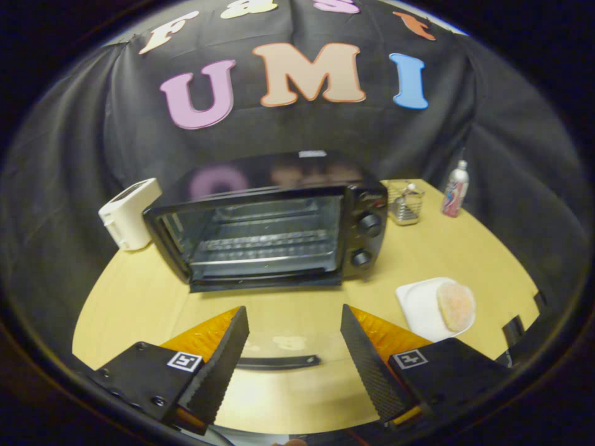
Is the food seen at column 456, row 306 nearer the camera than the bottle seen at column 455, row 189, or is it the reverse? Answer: the food
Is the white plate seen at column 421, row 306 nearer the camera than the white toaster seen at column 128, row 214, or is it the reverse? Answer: the white plate
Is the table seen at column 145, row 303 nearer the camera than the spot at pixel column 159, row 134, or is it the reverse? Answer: the table seen at column 145, row 303
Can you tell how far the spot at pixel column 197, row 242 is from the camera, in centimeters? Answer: 34.4 cm
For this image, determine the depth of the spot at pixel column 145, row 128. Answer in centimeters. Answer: 55.5 cm
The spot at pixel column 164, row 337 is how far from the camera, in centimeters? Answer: 23.9 cm
